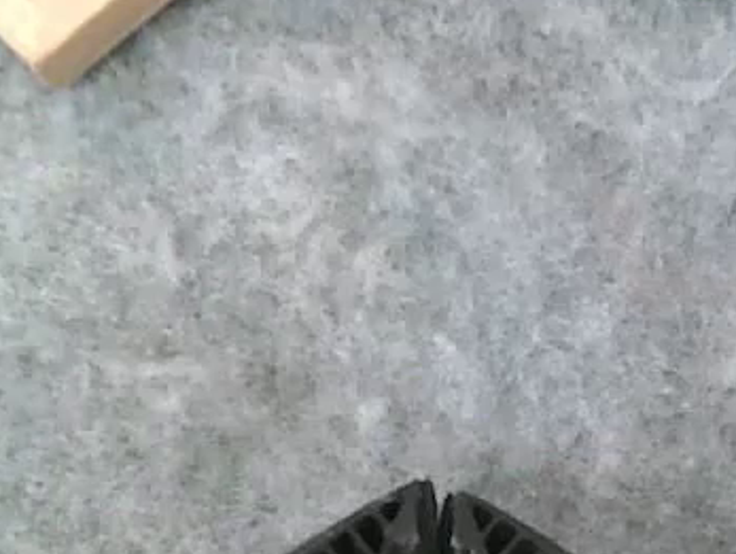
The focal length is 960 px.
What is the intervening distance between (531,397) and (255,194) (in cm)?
4.9

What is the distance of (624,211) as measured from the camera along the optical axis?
140 millimetres

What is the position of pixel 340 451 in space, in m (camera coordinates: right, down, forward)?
(-0.004, 0.024, 0.134)

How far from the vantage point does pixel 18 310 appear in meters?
0.137

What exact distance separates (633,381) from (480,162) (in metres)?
0.039

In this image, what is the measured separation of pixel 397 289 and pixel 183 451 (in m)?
0.037

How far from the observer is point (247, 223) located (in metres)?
0.140

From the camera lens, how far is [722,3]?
0.477 ft

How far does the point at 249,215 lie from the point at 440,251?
0.090 feet

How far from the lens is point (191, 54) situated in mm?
144

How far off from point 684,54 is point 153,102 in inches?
3.05

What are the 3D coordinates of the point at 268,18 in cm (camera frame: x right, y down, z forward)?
(-1.4, -3.7, 14.5)

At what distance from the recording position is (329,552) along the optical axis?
0.368 feet

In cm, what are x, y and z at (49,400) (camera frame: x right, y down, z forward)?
(-4.3, 1.7, 13.5)

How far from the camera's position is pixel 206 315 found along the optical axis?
0.450ft

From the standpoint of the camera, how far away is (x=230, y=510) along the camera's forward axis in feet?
0.435

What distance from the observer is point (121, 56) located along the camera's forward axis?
0.144m

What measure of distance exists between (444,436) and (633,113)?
0.182ft
